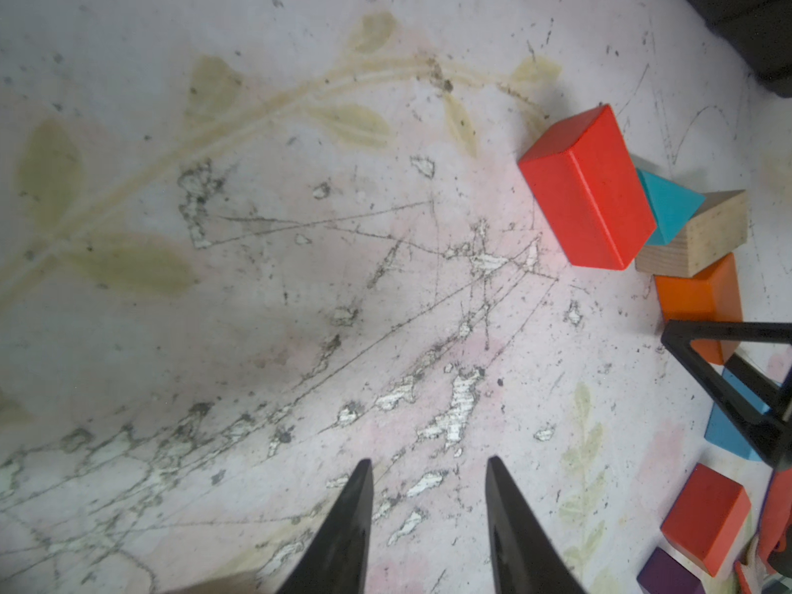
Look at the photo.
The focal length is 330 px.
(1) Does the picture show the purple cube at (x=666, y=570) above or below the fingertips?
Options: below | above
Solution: below
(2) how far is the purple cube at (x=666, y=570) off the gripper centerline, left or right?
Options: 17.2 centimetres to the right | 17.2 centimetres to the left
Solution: 17.2 centimetres to the right
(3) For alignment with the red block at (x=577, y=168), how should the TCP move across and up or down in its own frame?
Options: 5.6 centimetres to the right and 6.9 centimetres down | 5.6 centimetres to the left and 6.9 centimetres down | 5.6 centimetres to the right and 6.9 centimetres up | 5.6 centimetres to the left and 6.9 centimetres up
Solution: 5.6 centimetres to the right and 6.9 centimetres up
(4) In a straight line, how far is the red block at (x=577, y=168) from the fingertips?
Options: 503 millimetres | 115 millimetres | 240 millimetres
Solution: 115 millimetres
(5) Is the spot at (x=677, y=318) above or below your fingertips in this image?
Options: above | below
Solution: above
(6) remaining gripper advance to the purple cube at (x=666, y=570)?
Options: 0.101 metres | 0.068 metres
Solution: 0.068 metres
